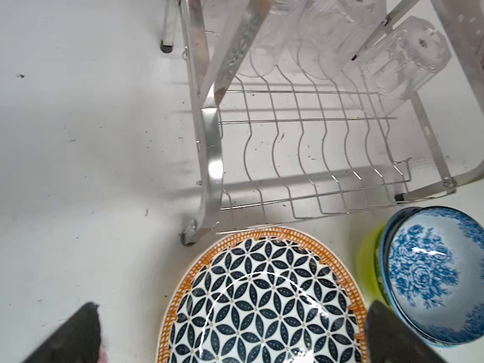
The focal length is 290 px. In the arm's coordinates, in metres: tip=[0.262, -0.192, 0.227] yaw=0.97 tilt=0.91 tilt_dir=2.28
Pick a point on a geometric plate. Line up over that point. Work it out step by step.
Geometric plate: at (257, 322)
Spot straight below the gripper: (158, 293)
Gap right in the picture ≈ 0.095 m
Gap up in the picture ≈ -0.025 m
Picture right, in the arm's axes = (cos(yaw), sin(yaw)) = (cos(0.97), sin(0.97)) = (0.565, 0.825)
Picture up, in the arm's axes = (-sin(yaw), cos(yaw)) = (-0.825, 0.565)
Move = gap right * picture right + gap up * picture up = 0.095 * (0.565, 0.825) + (-0.025) * (-0.825, 0.565) = (0.074, 0.064) m
Target = tip + move = (0.262, -0.192) + (0.074, 0.064) = (0.336, -0.128) m
Distance to move = sqrt(0.074^2 + 0.064^2) = 0.098 m
Lined up before the move (within 0.02 m)? 0.098 >= 0.02, so no
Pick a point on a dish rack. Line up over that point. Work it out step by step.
Dish rack: at (210, 129)
Spot straight below the gripper: (158, 293)
Gap right in the picture ≈ 0.009 m
Gap up in the picture ≈ 0.096 m
Picture right, in the arm's axes = (cos(yaw), sin(yaw)) = (cos(0.97), sin(0.97)) = (0.565, 0.825)
Picture up, in the arm's axes = (-sin(yaw), cos(yaw)) = (-0.825, 0.565)
Move = gap right * picture right + gap up * picture up = 0.009 * (0.565, 0.825) + 0.096 * (-0.825, 0.565) = (-0.074, 0.062) m
Target = tip + move = (0.262, -0.192) + (-0.074, 0.062) = (0.188, -0.130) m
Distance to move = sqrt((-0.074)^2 + 0.062^2) = 0.097 m
Lined up before the move (within 0.02 m)? 0.097 >= 0.02, so no
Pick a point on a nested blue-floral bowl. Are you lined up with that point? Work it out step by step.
Nested blue-floral bowl: at (441, 276)
Spot straight below the gripper: (158, 293)
Gap right in the picture ≈ 0.301 m
Gap up in the picture ≈ 0.012 m
Picture right, in the arm's axes = (cos(yaw), sin(yaw)) = (cos(0.97), sin(0.97)) = (0.565, 0.825)
Picture up, in the arm's axes = (-sin(yaw), cos(yaw)) = (-0.825, 0.565)
Move = gap right * picture right + gap up * picture up = 0.301 * (0.565, 0.825) + 0.012 * (-0.825, 0.565) = (0.160, 0.255) m
Target = tip + move = (0.262, -0.192) + (0.160, 0.255) = (0.422, 0.063) m
Distance to move = sqrt(0.160^2 + 0.255^2) = 0.301 m
Lined up (within 0.02 m)? 0.301 >= 0.02, so no
